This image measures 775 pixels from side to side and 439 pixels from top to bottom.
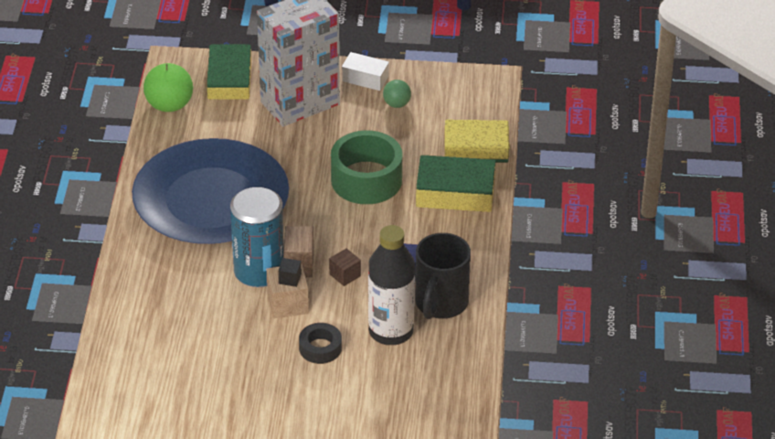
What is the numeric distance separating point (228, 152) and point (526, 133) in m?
1.30

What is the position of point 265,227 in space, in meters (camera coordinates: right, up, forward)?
(-0.154, -0.010, 3.071)

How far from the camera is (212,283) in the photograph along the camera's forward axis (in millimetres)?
3150

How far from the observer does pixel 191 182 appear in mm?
3287

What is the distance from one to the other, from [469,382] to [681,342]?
46.44 inches

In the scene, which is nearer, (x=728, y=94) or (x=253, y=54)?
(x=253, y=54)

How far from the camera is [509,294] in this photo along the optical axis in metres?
4.22

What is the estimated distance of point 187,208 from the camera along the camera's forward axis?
3248 mm

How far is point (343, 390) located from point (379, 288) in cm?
13.5

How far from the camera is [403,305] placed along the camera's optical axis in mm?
3028

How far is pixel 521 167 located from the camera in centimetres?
445.9

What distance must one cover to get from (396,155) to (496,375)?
0.38 m

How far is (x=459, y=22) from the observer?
187.80 inches

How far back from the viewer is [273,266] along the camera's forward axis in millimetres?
3125

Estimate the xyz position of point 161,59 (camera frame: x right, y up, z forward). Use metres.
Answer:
(-0.323, 0.228, 3.483)

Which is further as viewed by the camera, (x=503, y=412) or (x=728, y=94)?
(x=728, y=94)

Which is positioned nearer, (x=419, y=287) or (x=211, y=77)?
(x=419, y=287)
